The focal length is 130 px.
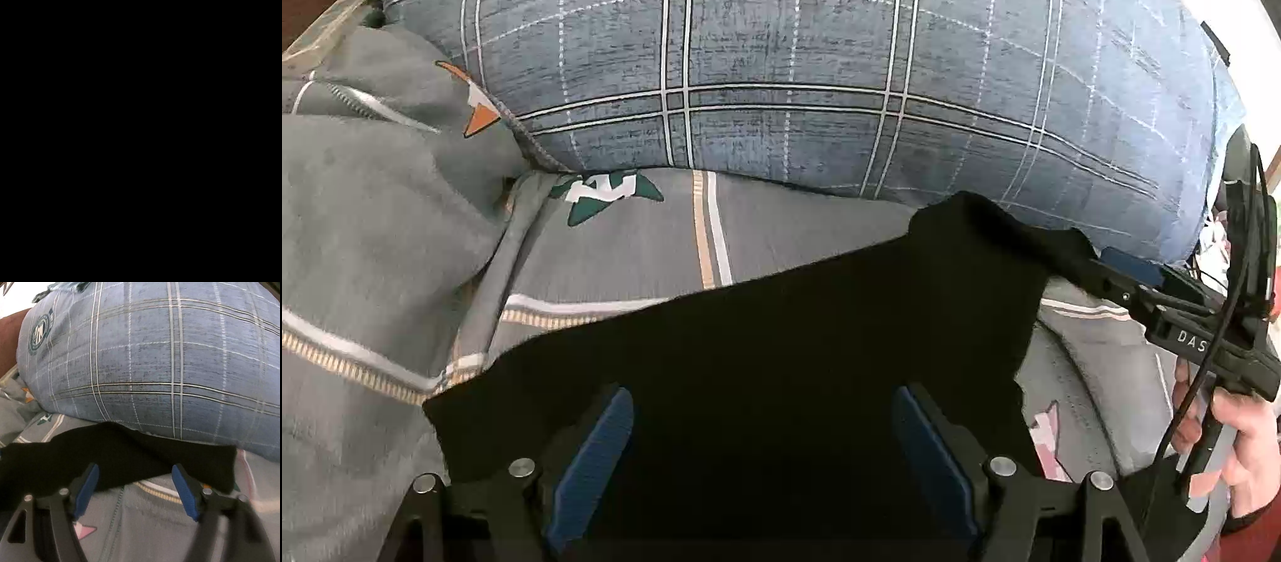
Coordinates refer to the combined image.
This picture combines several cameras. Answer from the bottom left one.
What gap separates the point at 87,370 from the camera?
25.1 cm

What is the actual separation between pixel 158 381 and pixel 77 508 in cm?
21.0

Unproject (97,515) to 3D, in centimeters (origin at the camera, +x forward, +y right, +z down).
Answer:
(13.7, -5.6, 12.5)

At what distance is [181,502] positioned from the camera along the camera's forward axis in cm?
14.6

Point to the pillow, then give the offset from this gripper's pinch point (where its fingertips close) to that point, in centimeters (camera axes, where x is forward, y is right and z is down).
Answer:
[163,363], offset (7.5, 4.5, -14.0)

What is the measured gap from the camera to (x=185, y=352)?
0.183 meters

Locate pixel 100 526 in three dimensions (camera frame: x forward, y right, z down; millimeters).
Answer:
(125, -50, 135)

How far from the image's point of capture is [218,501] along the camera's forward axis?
6.1 cm

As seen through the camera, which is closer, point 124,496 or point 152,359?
point 124,496

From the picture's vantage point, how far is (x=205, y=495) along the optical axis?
68mm

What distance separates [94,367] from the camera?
244mm

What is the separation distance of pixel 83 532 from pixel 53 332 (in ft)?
1.461

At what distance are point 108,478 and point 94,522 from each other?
0.071 m

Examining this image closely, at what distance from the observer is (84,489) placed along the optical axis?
0.075 meters

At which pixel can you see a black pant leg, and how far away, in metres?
(153, 452), 0.205 metres

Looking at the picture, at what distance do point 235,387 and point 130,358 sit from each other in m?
0.189

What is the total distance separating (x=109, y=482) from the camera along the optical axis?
0.568 feet

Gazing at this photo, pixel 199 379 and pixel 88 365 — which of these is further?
pixel 88 365

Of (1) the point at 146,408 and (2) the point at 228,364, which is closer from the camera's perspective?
(2) the point at 228,364
